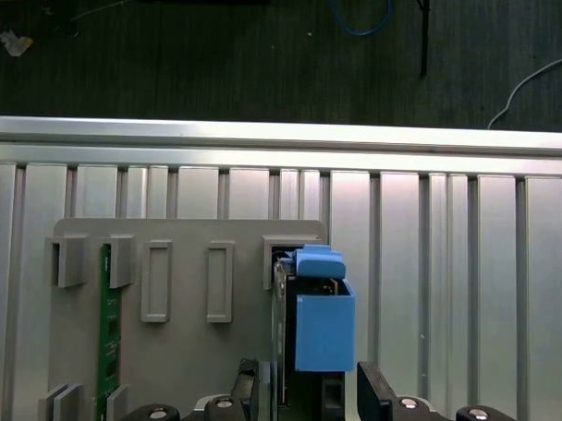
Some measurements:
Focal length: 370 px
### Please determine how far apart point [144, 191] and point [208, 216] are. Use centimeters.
About 5.4 cm

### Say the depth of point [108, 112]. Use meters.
About 1.111 m

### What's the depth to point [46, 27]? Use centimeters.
About 113.0 cm

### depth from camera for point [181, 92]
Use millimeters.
About 1119 mm

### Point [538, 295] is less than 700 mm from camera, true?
Yes

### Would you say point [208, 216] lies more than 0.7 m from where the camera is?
No

